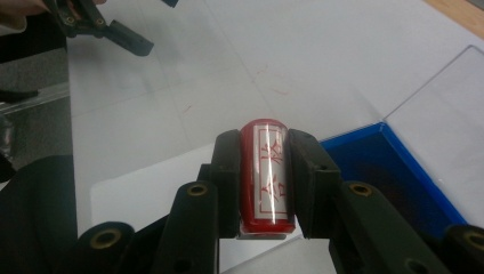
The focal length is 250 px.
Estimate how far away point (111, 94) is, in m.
0.277
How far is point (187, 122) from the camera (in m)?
0.255
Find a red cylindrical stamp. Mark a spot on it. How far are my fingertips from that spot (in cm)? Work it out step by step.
Where the fingertips would meet: pixel (261, 151), depth ≈ 11.2 cm
Red cylindrical stamp: pixel (266, 204), depth ≈ 8.2 cm
Ahead = object depth − fingertip depth = 8.2 − 11.2 = -3.0 cm
Right of the fingertips ≈ -0.1 cm
Down from the fingertips ≈ 1.6 cm
Total distance = √(ahead² + right² + down²) = √((-3.0)² + (-0.1)² + 1.6²) = 3.4 cm
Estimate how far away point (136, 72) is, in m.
0.294
